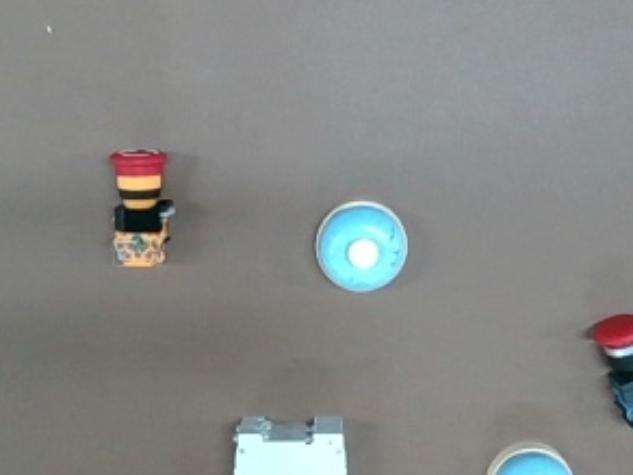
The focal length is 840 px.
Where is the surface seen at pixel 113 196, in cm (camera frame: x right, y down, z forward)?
(-14.3, -3.0, 59.9)

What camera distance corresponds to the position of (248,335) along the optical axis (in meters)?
0.613

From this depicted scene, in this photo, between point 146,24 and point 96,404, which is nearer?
point 146,24

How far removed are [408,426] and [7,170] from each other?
342mm

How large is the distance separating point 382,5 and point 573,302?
0.253 meters

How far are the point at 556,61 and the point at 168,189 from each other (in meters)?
0.288

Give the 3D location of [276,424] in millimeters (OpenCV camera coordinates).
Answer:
(-29, 135, 617)

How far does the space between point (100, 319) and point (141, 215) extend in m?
0.091

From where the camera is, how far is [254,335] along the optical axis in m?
0.613

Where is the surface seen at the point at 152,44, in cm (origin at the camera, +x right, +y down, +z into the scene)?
(-11.3, -13.4, 58.3)

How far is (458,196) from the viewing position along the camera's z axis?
0.595 m

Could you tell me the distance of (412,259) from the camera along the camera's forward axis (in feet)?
1.978

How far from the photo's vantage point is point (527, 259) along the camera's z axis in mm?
601

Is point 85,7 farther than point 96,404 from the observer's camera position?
No

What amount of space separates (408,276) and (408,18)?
0.182m

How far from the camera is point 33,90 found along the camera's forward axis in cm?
58.9

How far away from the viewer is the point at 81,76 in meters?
0.587

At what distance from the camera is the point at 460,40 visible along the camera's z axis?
578 mm

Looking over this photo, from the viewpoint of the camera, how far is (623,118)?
58.4 cm

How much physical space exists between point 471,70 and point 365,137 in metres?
0.088
